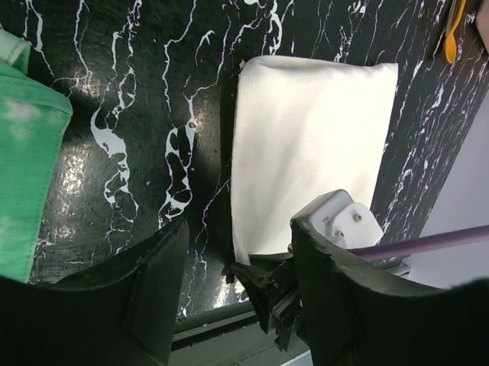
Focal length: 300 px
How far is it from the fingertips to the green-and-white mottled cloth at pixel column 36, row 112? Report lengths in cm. It measures 12.3 centimetres.
